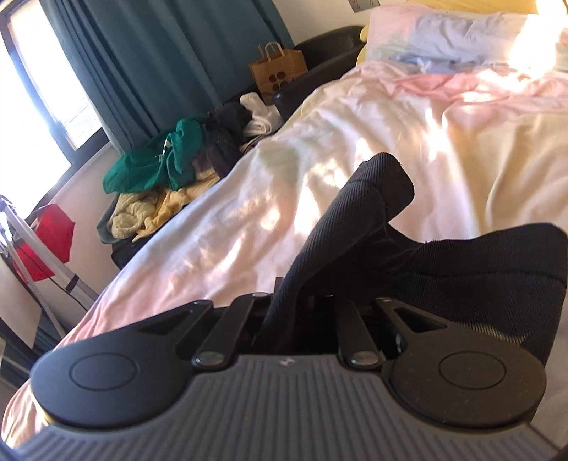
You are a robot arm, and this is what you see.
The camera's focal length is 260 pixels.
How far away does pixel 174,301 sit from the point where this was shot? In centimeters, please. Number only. 27.0
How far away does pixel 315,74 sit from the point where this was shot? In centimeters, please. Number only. 84.1
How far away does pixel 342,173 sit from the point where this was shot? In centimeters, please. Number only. 31.0
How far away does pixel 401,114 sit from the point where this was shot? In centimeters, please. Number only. 36.0
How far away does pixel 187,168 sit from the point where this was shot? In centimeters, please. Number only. 100.4
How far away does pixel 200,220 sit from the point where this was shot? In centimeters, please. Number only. 35.2
